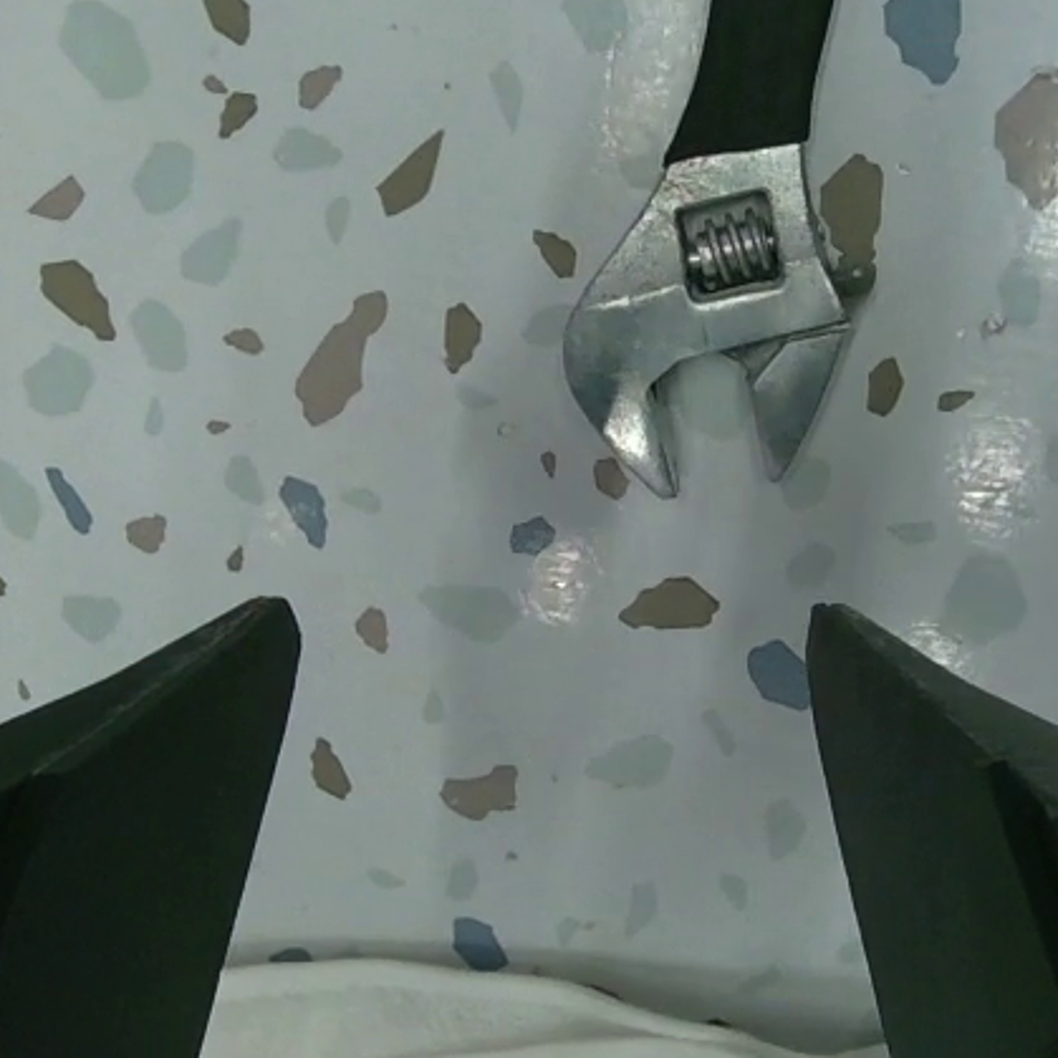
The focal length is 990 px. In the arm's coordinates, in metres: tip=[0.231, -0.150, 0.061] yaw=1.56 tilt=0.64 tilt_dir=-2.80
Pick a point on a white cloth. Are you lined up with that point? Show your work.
White cloth: pixel (321, 1008)
Spot straight below the gripper: (621, 527)
Error right in the picture ~ -0.071 m
Error up in the picture ~ -0.124 m
Picture right, in the arm's axes = (cos(yaw), sin(yaw)) = (cos(1.56), sin(1.56)) = (0.011, 1.000)
Picture up, in the arm's axes = (-sin(yaw), cos(yaw)) = (-1.000, 0.011)
Move = error right * picture right + error up * picture up = -0.071 * (0.011, 1.000) + (-0.124) * (-1.000, 0.011) = (0.123, -0.072) m
Target = tip + move = (0.231, -0.150) + (0.123, -0.072) = (0.354, -0.222) m
Distance to move = sqrt(0.123**2 + (-0.072)**2) = 0.143 m
Lined up (within 0.02 m)? 0.143 >= 0.02, so no
